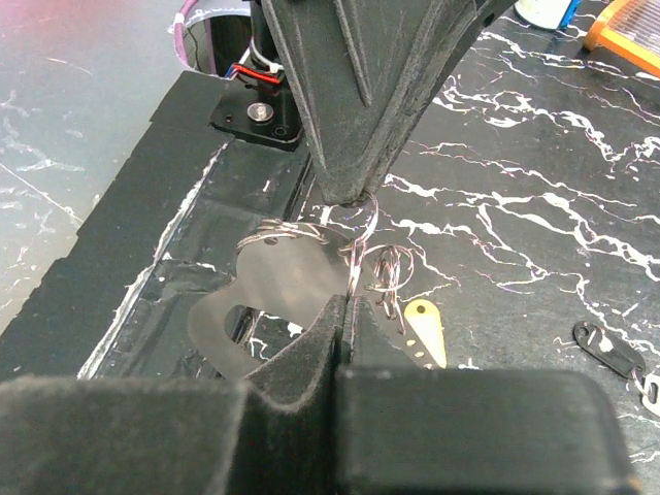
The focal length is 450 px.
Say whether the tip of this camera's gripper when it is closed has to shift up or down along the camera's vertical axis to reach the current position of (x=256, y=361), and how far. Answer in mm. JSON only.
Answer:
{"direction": "down", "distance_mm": 45}

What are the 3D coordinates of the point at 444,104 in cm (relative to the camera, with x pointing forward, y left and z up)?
(38.5, -10.1, 12.5)

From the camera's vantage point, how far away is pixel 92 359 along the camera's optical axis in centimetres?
25.4

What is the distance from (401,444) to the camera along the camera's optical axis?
3.0 centimetres

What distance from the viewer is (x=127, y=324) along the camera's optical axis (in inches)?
10.54

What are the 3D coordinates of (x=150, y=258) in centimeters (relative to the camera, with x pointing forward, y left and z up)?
(28.9, 11.1, -0.7)

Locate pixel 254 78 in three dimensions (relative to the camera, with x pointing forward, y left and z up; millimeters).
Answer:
(373, 61, 138)

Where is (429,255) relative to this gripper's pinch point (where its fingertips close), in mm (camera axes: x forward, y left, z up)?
(154, -63, 14)

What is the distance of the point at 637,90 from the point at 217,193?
414mm

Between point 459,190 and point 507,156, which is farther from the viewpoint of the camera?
point 507,156

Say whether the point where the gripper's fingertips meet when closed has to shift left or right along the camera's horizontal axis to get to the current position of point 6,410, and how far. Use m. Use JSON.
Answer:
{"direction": "left", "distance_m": 0.030}

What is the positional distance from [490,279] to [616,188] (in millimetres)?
154

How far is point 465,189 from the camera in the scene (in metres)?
0.335

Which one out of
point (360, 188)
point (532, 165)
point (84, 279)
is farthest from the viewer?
point (532, 165)

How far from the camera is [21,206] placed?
305 millimetres

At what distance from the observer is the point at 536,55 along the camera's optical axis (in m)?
0.435

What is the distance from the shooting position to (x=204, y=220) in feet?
1.020

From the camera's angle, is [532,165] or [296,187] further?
[532,165]

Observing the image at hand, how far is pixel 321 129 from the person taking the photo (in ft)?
0.502

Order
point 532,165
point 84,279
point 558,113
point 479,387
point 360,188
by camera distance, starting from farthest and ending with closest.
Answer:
point 558,113 > point 532,165 > point 84,279 > point 360,188 > point 479,387

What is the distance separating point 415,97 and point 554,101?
1.067 feet

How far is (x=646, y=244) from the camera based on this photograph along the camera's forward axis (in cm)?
31.8

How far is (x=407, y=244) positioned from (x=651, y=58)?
1.089ft

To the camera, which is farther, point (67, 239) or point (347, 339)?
point (67, 239)

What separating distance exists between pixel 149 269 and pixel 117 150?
0.346 ft

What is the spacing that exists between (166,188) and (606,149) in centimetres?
36.1

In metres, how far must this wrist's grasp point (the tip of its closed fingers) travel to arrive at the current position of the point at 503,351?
0.164
